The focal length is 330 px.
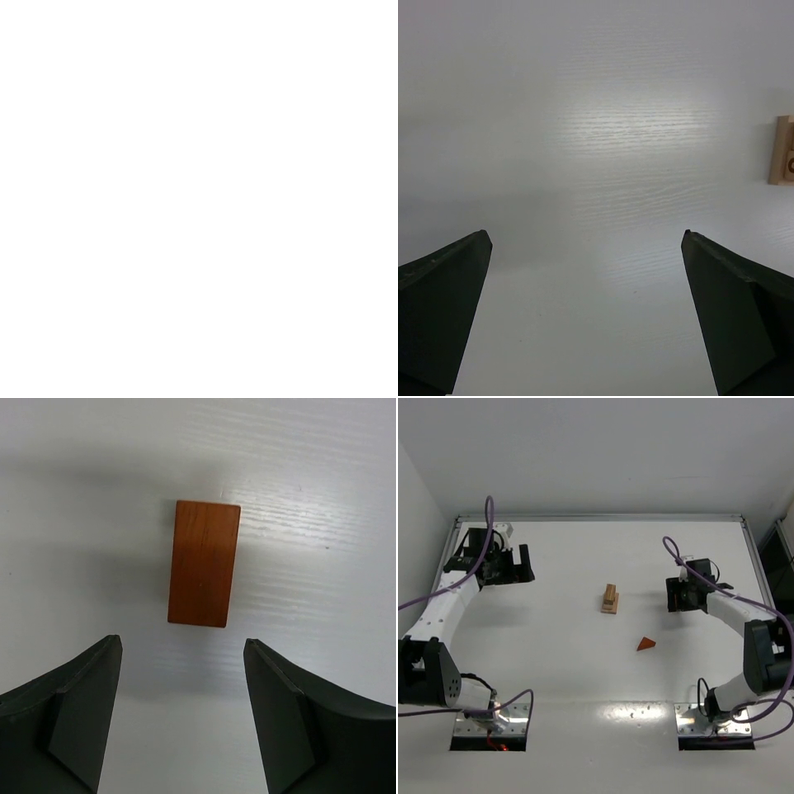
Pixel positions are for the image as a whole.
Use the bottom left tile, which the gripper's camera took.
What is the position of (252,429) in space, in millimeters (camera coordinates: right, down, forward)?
(28, -85, 166)

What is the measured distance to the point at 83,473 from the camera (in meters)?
0.17

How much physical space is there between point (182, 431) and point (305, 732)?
15.1cm

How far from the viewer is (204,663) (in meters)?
0.20

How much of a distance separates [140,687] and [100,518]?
0.10 meters

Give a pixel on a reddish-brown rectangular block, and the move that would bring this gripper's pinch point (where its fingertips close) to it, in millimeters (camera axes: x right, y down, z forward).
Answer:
[203, 564], offset (11, -38, 2)

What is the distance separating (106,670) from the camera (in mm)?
121

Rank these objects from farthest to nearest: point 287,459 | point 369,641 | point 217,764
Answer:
point 217,764 → point 369,641 → point 287,459

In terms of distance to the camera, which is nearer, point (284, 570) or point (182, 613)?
point (182, 613)

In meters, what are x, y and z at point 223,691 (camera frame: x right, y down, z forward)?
(0.016, 0.059, 0.202)

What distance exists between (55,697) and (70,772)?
0.02 meters

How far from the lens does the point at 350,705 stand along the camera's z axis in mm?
73

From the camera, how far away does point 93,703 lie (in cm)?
10.3

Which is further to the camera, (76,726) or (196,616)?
(196,616)

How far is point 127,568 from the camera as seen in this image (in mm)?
183

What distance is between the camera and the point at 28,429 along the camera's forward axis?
16.5cm

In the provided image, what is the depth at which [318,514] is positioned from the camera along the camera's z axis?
17.7 cm

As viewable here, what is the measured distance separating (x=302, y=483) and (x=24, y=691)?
15.9 cm
